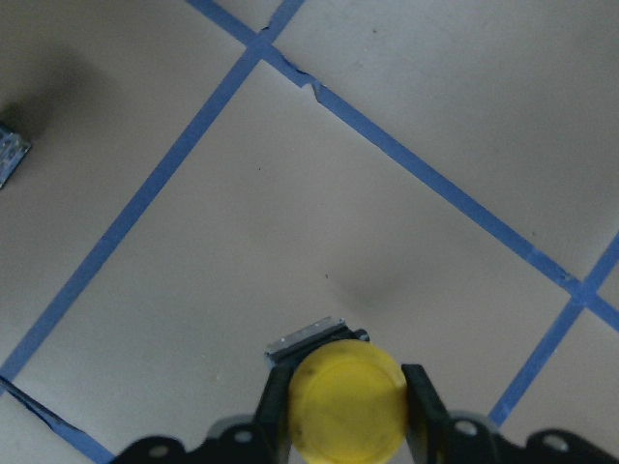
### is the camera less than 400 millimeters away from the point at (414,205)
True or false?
True.

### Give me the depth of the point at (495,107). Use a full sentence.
The distance between the lens and the point at (495,107) is 269 millimeters.

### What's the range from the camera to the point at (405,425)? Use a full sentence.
The photo places the point at (405,425) at a depth of 138 millimeters.

